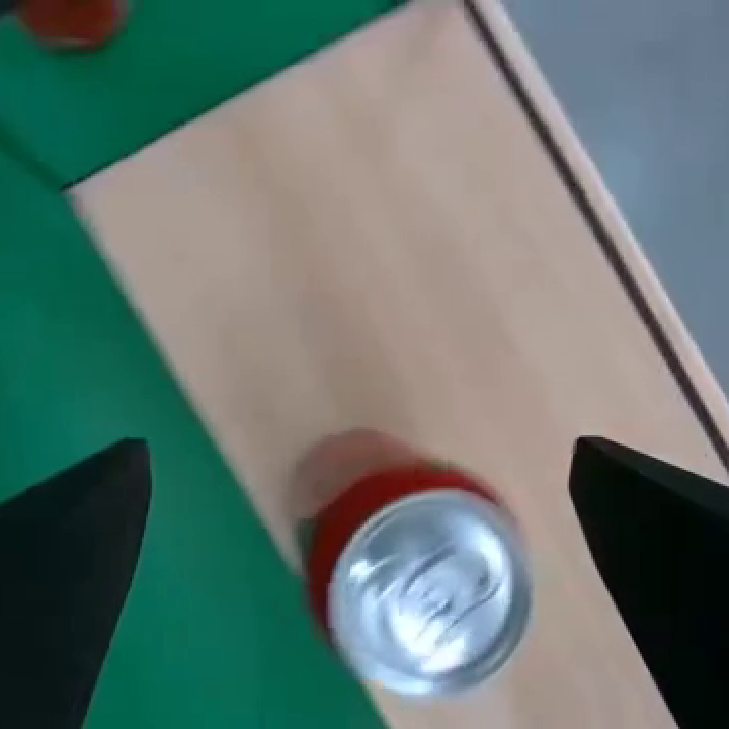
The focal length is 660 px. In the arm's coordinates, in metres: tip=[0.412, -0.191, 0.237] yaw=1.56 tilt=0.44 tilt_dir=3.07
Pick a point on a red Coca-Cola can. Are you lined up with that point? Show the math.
Red Coca-Cola can: pixel (418, 578)
Going straight down, the gripper lands at: (325, 435)
Error right in the picture ≈ 0.018 m
Error up in the picture ≈ -0.033 m
Picture right, in the arm's axes = (cos(yaw), sin(yaw)) = (cos(1.56), sin(1.56)) = (0.011, 1.000)
Picture up, in the arm's axes = (-sin(yaw), cos(yaw)) = (-1.000, 0.011)
Move = error right · picture right + error up · picture up = 0.018 · (0.011, 1.000) + (-0.033) · (-1.000, 0.011) = (0.033, 0.018) m
Goal = tip + move = (0.412, -0.191) + (0.033, 0.018) = (0.445, -0.173) m
Distance to move = √(0.033² + 0.018²) = 0.038 m
Lined up (within 0.02 m)? 0.038 ≥ 0.02, so no
